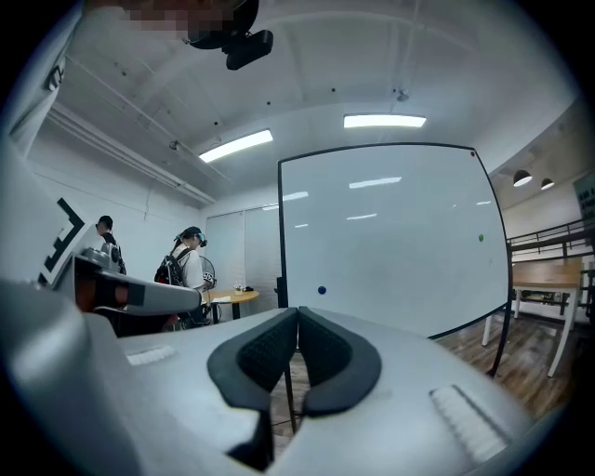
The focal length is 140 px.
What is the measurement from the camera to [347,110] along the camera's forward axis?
66.35 inches

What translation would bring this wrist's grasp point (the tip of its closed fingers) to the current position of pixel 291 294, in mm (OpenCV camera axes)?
(-23, 181, 427)

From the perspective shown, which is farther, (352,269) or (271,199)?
(271,199)

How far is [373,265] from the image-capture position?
1.560 ft

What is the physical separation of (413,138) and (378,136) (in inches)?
30.73

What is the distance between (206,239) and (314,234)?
116.09 inches

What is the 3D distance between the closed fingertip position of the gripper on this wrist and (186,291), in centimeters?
10.4

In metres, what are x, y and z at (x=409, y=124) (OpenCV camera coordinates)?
(1.450, -1.461, 1.264)

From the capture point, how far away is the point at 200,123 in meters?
1.67

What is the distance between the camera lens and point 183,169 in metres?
2.13

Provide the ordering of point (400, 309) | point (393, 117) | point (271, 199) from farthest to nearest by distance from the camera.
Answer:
point (271, 199) → point (393, 117) → point (400, 309)

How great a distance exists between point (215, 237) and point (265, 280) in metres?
1.39

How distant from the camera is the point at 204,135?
1.91 meters

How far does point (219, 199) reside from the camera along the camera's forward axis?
276.1 centimetres

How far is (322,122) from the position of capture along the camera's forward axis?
193.4cm

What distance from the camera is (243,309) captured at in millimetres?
2360

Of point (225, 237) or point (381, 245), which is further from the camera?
point (225, 237)

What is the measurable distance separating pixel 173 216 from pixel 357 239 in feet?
10.14

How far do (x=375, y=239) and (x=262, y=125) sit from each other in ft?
8.15

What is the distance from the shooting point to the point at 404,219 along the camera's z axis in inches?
18.37

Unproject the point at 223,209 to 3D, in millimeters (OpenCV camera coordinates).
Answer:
(-1572, -536, 2708)

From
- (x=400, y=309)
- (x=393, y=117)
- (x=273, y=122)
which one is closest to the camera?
(x=400, y=309)

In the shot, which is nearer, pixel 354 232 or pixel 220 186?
pixel 354 232

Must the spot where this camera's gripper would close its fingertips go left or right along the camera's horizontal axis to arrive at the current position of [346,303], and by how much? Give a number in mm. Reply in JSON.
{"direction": "right", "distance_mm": 182}

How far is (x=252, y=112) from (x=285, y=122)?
0.55 metres

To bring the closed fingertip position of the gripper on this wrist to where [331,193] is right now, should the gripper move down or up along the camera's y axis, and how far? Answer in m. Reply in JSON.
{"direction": "up", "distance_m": 0.223}

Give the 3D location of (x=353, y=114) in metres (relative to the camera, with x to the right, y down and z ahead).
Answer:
(0.651, -1.435, 1.308)
